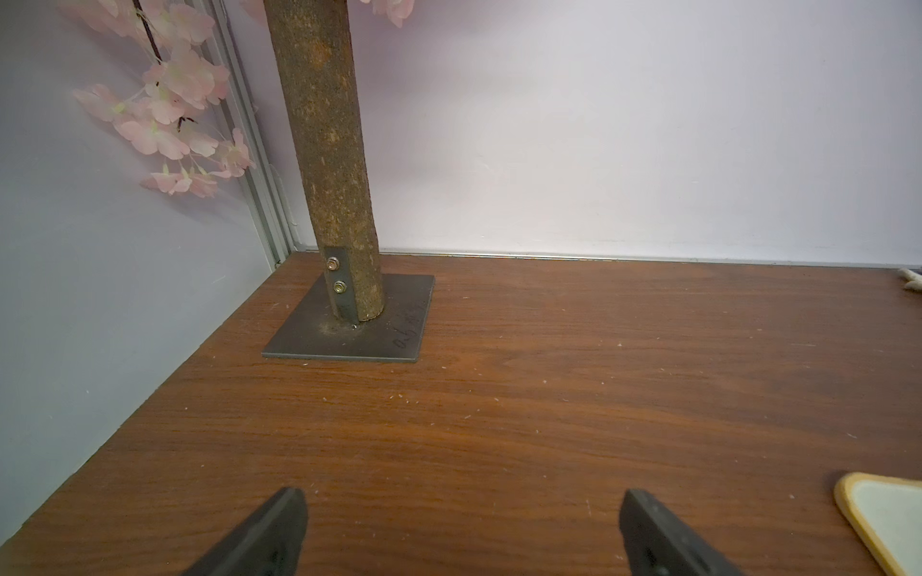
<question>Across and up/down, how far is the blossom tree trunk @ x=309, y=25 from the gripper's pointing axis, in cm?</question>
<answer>It's 9.4 cm left and 14.5 cm up in the gripper's frame.</answer>
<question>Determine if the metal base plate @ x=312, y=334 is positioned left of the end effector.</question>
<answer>yep</answer>
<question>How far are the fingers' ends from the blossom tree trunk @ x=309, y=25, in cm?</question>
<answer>25.6 cm in a straight line.</answer>
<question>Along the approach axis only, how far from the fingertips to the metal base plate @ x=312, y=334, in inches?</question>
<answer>The metal base plate @ x=312, y=334 is 8.1 in ahead.</answer>
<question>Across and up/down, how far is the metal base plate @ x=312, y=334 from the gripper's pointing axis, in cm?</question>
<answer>Aligning the claw with the metal base plate @ x=312, y=334 in the gripper's frame takes 14.5 cm left and 7.4 cm down.</answer>
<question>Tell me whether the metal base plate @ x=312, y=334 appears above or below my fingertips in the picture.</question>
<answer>In the picture, the metal base plate @ x=312, y=334 is above the fingertips.</answer>
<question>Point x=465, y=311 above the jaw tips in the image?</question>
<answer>Yep.</answer>
